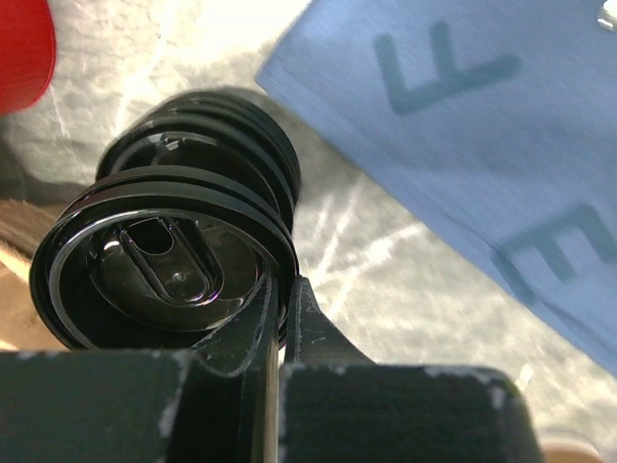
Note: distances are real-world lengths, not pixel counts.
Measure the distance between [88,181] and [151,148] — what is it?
0.12 meters

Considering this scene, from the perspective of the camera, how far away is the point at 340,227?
237 millimetres

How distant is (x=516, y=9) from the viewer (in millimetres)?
162

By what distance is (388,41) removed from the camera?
0.569 feet

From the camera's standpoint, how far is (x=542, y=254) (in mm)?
215

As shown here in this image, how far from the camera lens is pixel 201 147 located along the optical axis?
0.16 metres

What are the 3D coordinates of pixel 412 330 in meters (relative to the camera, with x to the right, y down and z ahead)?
(0.070, 0.066, 0.265)

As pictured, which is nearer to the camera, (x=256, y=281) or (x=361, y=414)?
(x=361, y=414)

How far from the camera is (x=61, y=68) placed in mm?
220

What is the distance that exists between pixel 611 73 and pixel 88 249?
222 mm

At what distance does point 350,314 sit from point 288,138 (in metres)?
0.13

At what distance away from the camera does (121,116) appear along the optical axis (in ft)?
0.74

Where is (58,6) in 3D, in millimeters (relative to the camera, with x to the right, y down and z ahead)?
(-129, -116, 203)

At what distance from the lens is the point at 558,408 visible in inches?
10.83

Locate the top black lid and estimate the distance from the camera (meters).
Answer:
(160, 260), 0.147 meters

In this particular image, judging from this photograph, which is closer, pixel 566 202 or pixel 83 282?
pixel 83 282

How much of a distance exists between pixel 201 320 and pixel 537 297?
7.43 inches

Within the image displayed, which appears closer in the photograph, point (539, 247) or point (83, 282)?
point (83, 282)
